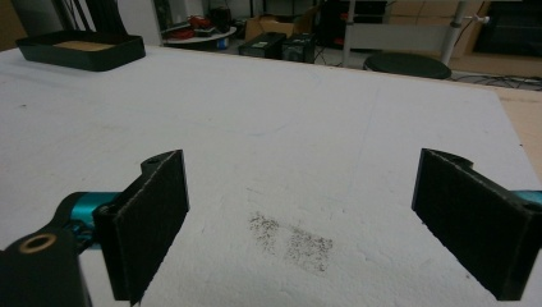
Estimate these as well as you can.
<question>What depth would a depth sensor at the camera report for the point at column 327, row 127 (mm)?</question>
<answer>259</answer>
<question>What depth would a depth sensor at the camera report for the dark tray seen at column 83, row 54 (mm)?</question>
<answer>398</answer>
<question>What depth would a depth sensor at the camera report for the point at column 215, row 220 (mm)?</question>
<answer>171</answer>
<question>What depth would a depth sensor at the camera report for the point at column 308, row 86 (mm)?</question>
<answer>339</answer>
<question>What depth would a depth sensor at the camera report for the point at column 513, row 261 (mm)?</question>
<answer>63</answer>
